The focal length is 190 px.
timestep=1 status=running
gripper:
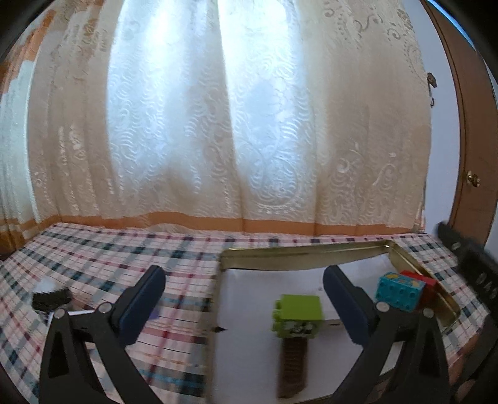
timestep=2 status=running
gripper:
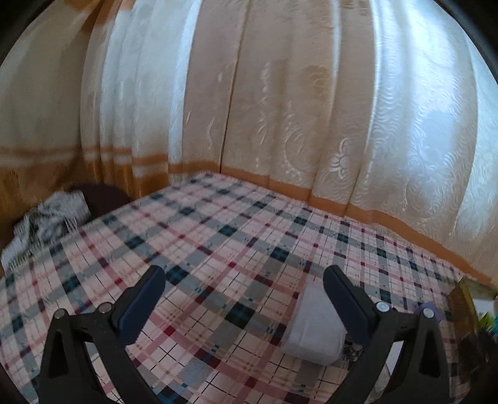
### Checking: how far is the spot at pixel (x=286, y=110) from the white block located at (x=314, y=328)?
14.4 inches

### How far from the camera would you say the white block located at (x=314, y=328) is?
5.2 inches

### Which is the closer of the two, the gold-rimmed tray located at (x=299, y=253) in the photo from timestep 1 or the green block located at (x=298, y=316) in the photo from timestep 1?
the green block

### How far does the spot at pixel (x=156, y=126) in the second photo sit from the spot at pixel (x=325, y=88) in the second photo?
17.7 inches

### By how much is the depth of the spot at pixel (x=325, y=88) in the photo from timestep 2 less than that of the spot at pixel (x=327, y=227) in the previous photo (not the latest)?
4.2 inches

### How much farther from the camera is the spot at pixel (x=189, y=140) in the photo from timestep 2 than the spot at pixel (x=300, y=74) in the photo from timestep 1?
7.6 inches

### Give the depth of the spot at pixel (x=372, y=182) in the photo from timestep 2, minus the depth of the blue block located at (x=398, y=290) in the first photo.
6.0 inches

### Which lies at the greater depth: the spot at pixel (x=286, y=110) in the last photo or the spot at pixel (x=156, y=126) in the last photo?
the spot at pixel (x=156, y=126) in the last photo

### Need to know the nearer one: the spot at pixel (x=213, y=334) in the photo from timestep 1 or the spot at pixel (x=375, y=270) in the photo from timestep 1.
the spot at pixel (x=213, y=334) in the photo from timestep 1

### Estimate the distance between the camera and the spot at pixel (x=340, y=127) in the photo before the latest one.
11.6 inches

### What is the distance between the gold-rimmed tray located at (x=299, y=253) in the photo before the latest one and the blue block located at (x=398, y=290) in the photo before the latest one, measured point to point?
6.0 inches

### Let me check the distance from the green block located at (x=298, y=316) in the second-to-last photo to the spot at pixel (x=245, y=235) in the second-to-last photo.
10.0 inches

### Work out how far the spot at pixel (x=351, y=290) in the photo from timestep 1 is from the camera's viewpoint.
2.9 inches

